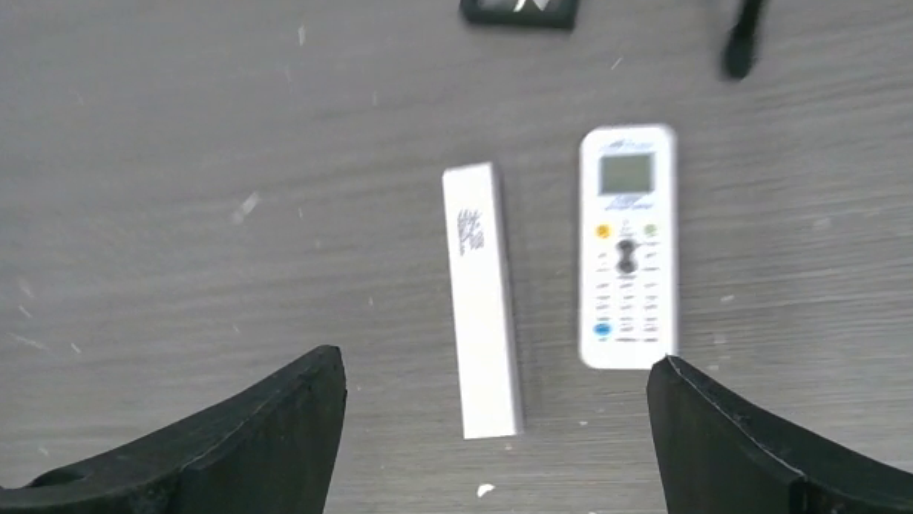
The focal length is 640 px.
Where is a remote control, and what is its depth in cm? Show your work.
Pixel: (628, 262)
Edge pixels: (628, 127), (628, 369)
Span in the image = 369 - 127 = 242 px
Actual span ~ 13.1 cm
Depth = focal length * actual span / span in the image = 640 * 13.1 / 242 = 34.6 cm
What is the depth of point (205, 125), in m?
0.444
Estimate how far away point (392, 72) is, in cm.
41.4
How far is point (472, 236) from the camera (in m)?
0.361
